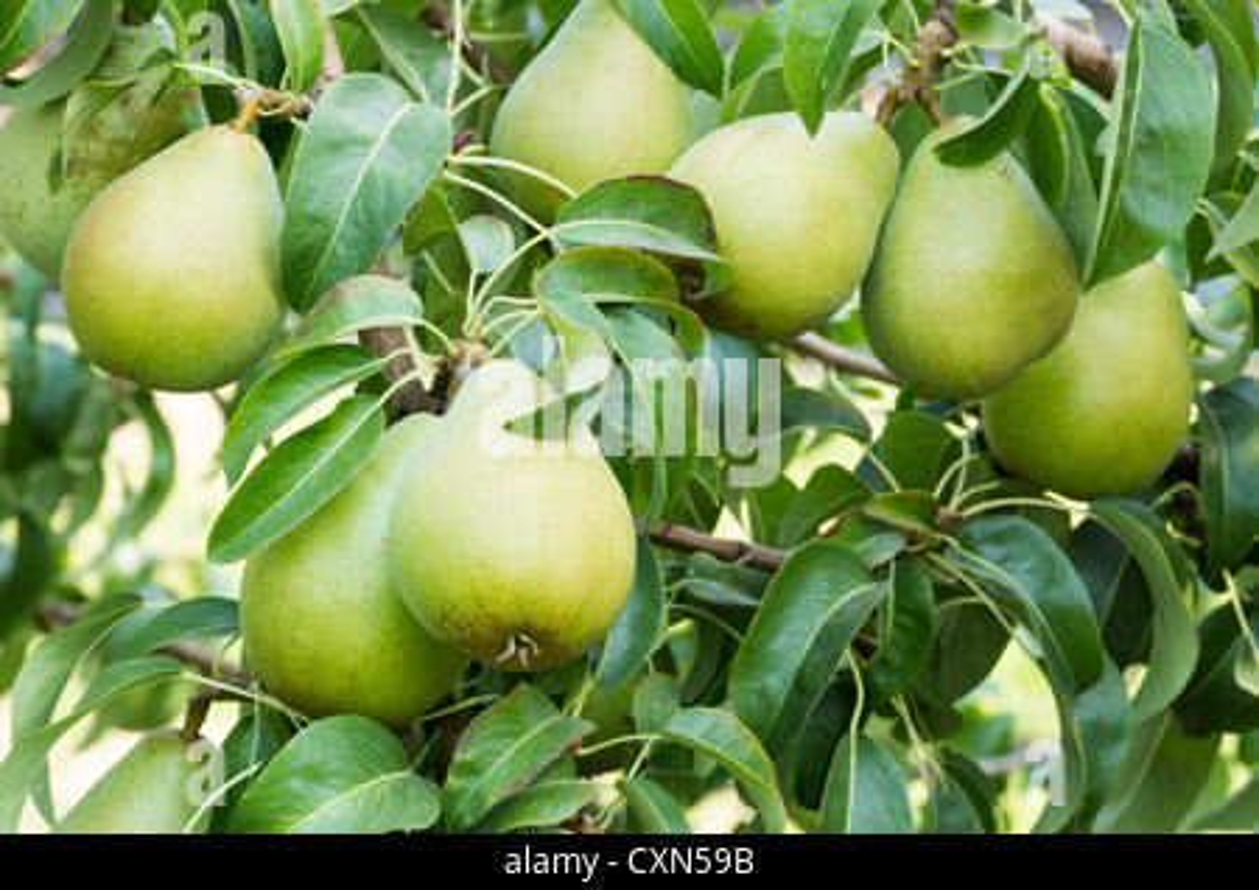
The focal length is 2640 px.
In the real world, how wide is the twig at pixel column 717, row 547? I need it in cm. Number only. 0.6
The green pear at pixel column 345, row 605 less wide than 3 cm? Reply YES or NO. NO
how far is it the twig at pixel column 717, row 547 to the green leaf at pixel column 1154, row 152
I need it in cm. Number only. 21.5
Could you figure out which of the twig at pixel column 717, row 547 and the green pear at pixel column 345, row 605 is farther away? twig
